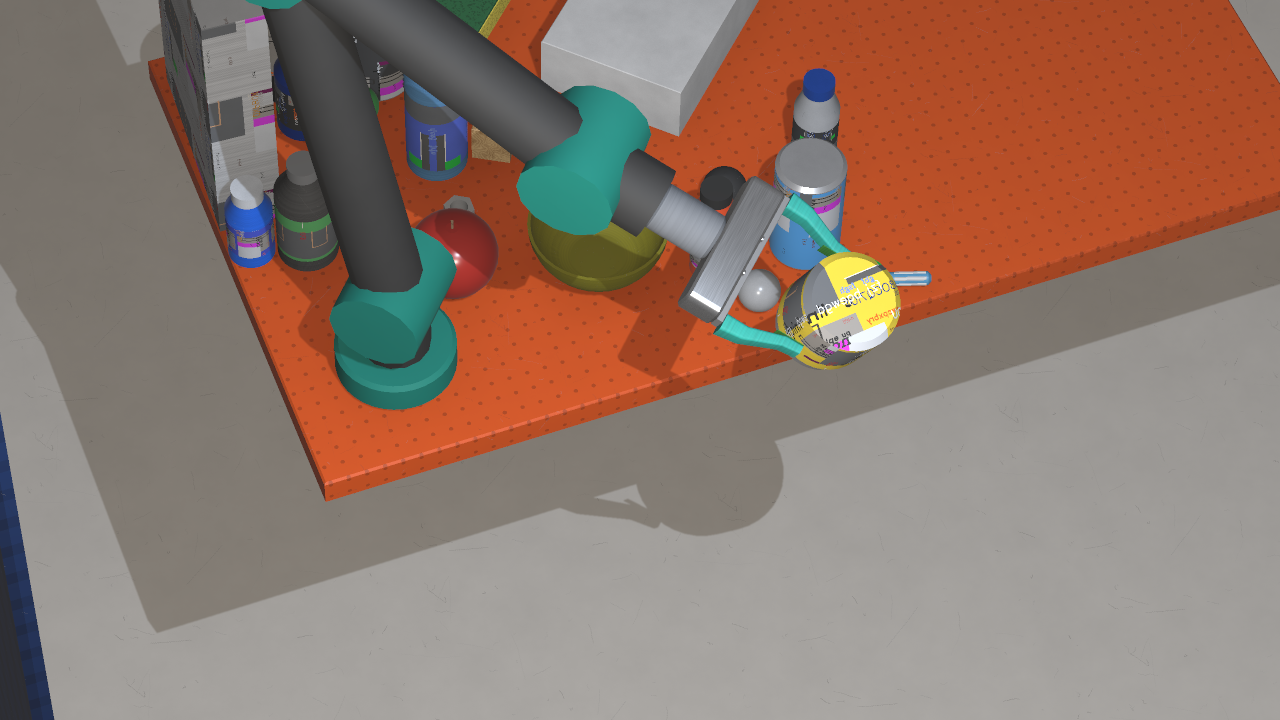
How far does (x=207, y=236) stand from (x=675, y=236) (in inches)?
59.26

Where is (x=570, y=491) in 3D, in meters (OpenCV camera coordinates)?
(-0.078, 0.147, 4.711)

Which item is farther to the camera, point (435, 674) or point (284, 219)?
point (435, 674)

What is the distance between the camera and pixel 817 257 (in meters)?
3.891

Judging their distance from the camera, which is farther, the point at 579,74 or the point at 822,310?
the point at 579,74

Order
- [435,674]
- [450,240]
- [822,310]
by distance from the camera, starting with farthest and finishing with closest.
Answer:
[435,674]
[450,240]
[822,310]

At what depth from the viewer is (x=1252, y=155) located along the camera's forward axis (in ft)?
13.125

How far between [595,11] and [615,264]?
10.35 inches

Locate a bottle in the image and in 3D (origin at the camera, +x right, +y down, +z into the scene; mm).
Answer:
(302, 217), at (-307, -130, 3829)

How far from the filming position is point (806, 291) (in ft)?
11.424

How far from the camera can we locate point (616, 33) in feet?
13.077

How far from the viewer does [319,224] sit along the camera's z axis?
12.610 feet

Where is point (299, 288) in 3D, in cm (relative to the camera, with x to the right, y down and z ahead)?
(-31.4, -6.6, 388.3)

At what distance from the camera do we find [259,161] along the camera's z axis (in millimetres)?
3856

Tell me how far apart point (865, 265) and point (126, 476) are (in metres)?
1.449

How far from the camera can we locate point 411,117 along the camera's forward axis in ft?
12.793

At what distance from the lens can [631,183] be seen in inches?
137.00

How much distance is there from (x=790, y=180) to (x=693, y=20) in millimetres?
257
